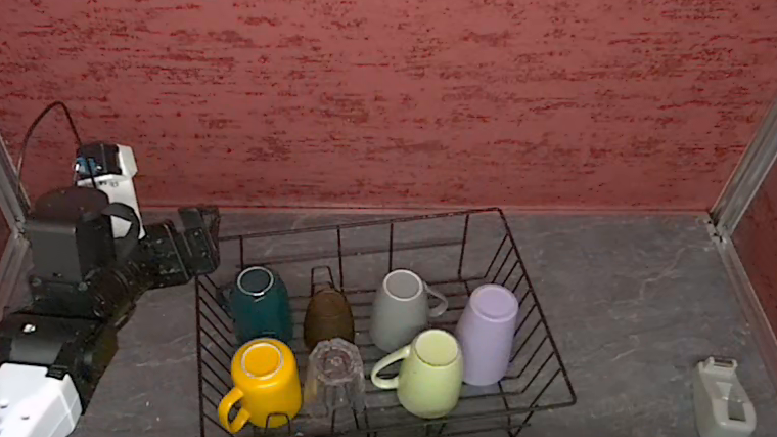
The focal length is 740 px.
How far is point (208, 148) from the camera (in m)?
1.168
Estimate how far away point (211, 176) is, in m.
1.221
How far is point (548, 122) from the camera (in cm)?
112.8
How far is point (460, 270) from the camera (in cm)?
115.5
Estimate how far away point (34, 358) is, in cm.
54.4
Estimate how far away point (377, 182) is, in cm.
123.0
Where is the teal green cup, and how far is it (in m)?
(259, 302), 0.951 m
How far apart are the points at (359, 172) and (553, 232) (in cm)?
33.6
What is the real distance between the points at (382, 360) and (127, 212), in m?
0.440
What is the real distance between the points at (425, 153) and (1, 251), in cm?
72.9
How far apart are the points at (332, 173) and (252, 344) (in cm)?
40.1
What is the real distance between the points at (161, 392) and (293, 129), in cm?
43.9
